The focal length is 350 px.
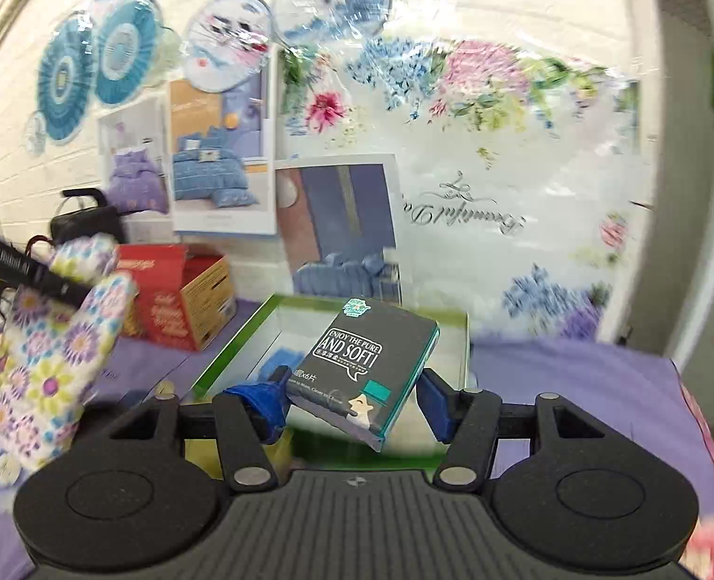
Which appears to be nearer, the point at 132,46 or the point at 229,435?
the point at 229,435

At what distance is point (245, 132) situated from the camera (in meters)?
0.439

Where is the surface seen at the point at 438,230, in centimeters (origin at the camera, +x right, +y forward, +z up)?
(10.5, 43.9, 7.7)

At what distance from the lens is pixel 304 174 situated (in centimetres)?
43.3

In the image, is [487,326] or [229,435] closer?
[229,435]

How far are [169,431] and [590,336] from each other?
531 millimetres

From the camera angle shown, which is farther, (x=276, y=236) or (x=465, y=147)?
(x=276, y=236)

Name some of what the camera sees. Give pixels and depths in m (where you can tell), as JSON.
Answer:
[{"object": "purple cloth", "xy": [569, 382], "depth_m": 0.387}, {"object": "floral plastic sheet", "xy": [475, 194], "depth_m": 0.406}, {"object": "green-edged white tray", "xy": [466, 354]}, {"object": "black bag", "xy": [85, 217], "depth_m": 0.475}, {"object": "dark tissue pack", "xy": [367, 363]}, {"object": "open red carton", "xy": [184, 302], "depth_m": 0.447}]

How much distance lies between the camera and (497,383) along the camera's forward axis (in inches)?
16.12

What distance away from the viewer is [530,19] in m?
0.290

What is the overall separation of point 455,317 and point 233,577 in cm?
42.8

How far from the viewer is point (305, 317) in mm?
508

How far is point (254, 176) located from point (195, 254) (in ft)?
0.616

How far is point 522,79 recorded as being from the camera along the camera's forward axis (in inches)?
12.69

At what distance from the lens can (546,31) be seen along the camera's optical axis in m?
0.291

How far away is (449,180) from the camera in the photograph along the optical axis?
1.343 feet

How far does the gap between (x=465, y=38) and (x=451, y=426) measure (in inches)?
16.61

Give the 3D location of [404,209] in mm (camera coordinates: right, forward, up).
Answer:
(56, 405, 95)
